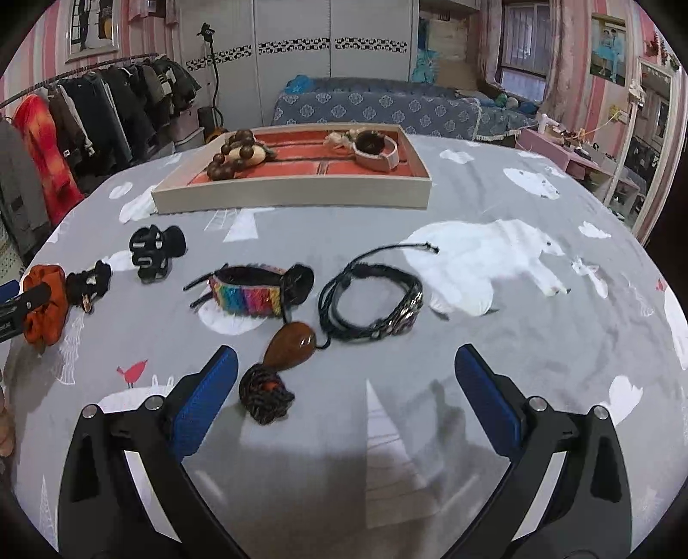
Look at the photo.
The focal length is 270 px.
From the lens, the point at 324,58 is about 2.48 meters away.
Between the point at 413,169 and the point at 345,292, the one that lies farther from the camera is the point at 413,169.
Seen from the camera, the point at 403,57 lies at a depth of 2.50 meters.
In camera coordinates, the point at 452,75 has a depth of 2.61 meters.
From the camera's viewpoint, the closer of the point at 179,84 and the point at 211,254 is the point at 211,254.
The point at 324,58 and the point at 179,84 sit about 1.81 meters from each other.
